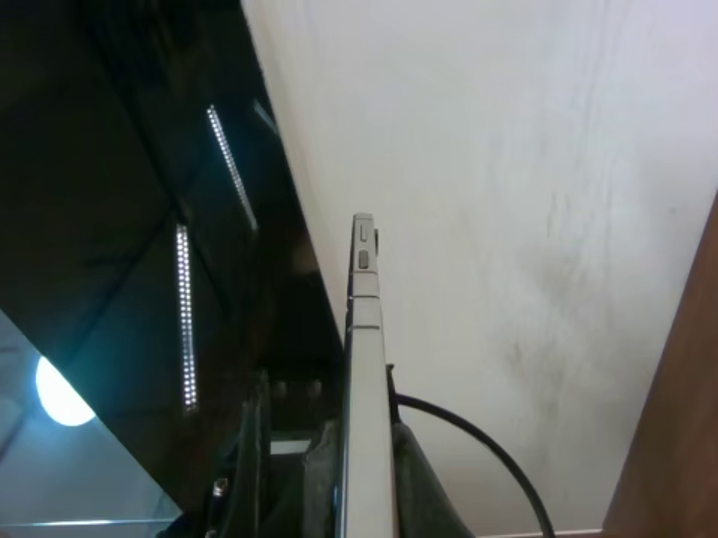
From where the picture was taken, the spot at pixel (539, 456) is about 73.6 centimetres away.
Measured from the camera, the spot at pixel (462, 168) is 43.7 centimetres away.
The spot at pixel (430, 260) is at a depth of 51.0 centimetres.
